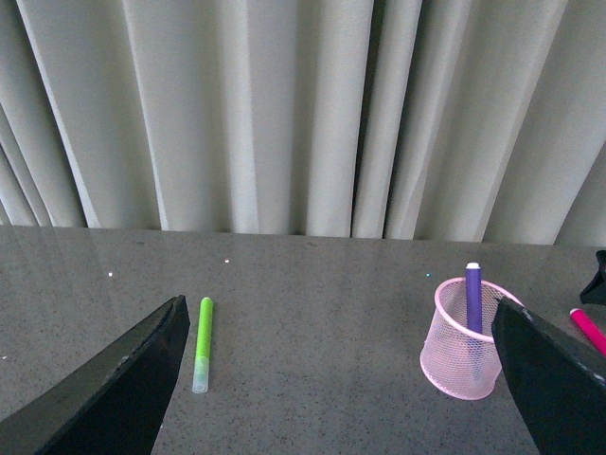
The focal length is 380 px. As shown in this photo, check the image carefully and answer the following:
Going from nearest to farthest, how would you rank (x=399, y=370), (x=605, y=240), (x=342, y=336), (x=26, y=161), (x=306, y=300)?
(x=399, y=370) → (x=342, y=336) → (x=306, y=300) → (x=26, y=161) → (x=605, y=240)

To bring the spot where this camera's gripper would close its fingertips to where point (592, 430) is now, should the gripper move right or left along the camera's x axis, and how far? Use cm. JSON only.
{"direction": "right", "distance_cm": 4.5}

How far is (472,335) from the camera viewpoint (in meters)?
0.34

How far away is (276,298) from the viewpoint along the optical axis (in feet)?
1.70

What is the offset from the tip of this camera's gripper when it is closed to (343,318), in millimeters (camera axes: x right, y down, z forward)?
(43, 90, 389)

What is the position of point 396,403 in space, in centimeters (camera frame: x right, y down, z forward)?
(9.6, 17.5, 38.7)

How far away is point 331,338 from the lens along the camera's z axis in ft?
1.51

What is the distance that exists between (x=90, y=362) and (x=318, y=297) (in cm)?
46.3

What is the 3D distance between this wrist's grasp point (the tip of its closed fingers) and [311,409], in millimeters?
315

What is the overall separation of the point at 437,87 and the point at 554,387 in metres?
0.51

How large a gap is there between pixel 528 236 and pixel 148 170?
2.237 feet

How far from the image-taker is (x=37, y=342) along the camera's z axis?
433 mm

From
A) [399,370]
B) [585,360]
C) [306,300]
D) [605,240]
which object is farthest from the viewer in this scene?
[605,240]

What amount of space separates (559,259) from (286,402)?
54.0 centimetres

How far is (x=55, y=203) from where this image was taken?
62.1 centimetres

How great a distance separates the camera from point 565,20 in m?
0.52

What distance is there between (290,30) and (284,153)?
172 millimetres

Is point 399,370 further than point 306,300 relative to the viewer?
No

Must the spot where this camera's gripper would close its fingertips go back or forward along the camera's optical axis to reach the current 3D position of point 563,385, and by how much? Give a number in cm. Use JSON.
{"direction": "back", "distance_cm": 2.6}

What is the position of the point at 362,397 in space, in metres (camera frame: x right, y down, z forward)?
(0.061, 0.171, 0.391)

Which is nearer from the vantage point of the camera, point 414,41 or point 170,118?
point 414,41

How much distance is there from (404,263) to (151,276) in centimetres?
38.9

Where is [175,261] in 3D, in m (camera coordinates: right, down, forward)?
(-0.197, 0.043, 0.582)

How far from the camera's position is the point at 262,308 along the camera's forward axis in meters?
0.50

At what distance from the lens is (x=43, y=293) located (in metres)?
0.51

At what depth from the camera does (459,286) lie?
0.41 metres

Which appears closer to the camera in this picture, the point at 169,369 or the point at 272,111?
the point at 169,369
